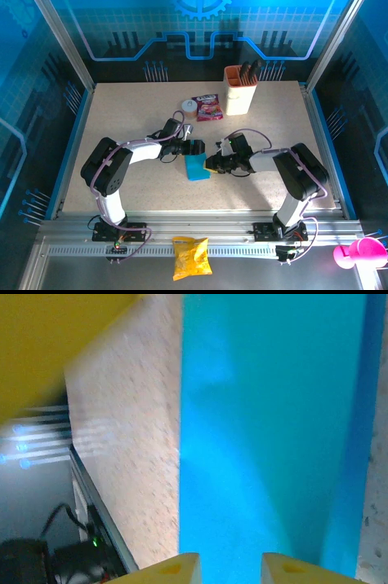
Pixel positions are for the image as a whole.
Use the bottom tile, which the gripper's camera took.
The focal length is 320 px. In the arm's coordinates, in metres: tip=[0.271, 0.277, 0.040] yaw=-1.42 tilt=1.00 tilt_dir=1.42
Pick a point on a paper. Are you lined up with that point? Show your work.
Paper: at (274, 415)
Spot straight below the gripper: (298, 542)
Offset right in the image: about -0.014 m
Offset up in the image: about 0.042 m
Image right, in the arm's axes = (cos(yaw), sin(yaw)) = (cos(-1.42), sin(-1.42)) = (0.150, -0.989)
Image up, in the arm's axes = (-sin(yaw), cos(yaw)) = (0.989, 0.150)
Move = offset right * image right + offset up * image up = -0.014 * (0.150, -0.989) + 0.042 * (0.989, 0.150) = (0.039, 0.020) m
Goal = tip + move = (0.271, 0.277) + (0.039, 0.020) = (0.310, 0.297) m
Length of the move = sqrt(0.039^2 + 0.020^2) = 0.044 m
Lined up (within 0.02 m)? 0.044 >= 0.02, so no
